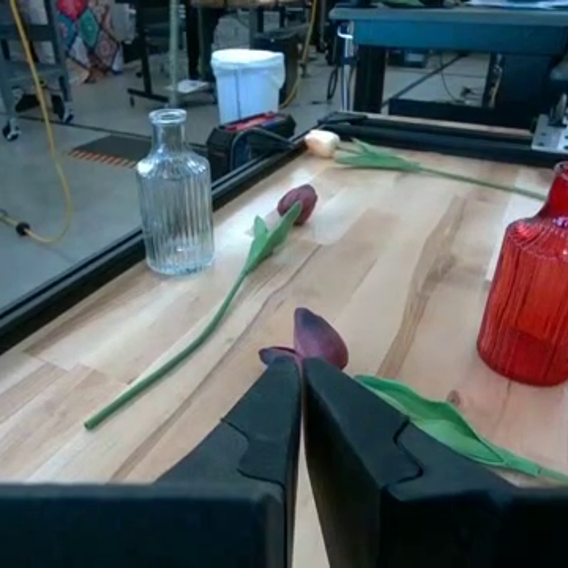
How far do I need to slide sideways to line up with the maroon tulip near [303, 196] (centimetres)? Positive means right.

+3.7

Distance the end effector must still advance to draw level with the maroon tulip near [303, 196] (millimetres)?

407

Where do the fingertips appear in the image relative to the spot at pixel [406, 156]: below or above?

below

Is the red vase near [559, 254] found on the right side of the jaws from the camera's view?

yep

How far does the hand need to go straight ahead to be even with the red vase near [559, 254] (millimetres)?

169

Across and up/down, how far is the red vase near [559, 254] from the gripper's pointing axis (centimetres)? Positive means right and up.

[+15.5, -2.1]

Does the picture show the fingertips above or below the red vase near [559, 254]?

below

